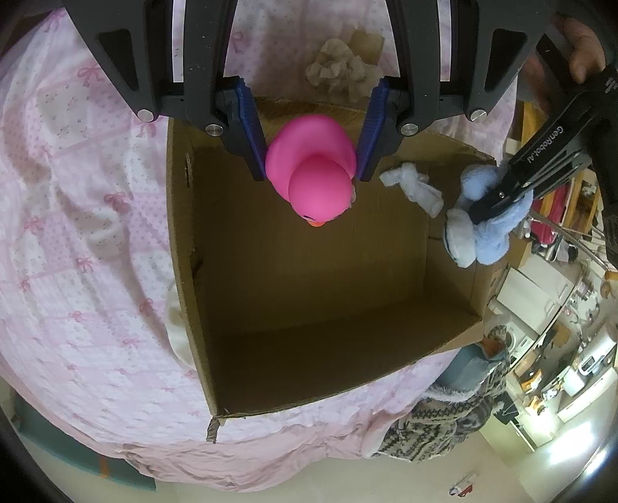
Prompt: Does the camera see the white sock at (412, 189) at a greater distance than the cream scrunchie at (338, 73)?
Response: yes

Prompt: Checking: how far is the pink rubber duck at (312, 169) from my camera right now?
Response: 92 millimetres

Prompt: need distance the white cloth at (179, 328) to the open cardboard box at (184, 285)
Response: 164 millimetres

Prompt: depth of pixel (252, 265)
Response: 209 millimetres

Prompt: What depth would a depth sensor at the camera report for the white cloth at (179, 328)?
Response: 221 millimetres

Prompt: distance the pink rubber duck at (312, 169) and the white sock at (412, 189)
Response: 186 millimetres

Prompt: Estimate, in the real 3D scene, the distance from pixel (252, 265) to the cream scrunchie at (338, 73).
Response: 183 millimetres

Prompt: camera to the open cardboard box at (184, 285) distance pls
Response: 104 millimetres

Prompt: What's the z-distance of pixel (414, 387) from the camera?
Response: 519 millimetres

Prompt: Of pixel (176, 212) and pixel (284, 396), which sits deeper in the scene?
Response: pixel (284, 396)

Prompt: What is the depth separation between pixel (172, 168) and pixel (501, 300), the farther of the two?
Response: 1948 millimetres

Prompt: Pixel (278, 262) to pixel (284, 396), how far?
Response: 120 millimetres

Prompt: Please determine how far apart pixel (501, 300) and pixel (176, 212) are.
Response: 3101 millimetres

